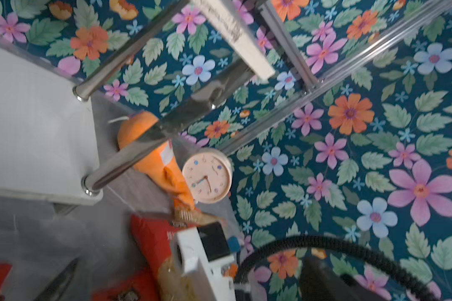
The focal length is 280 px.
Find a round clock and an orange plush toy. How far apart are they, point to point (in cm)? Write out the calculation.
Round clock: pixel (207, 169), depth ~ 68.9 cm
Orange plush toy: pixel (160, 165), depth ~ 56.8 cm
Offset in the image plane ~ 10.4 cm
Depth offset = 68.9 - 56.8 = 12.1 cm
Distance = sqrt(offset in the image plane**2 + depth offset**2) = sqrt(10.4**2 + 12.1**2) = 16.0 cm
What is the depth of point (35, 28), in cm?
53.0
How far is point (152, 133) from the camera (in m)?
0.35
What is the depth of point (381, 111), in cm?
77.8
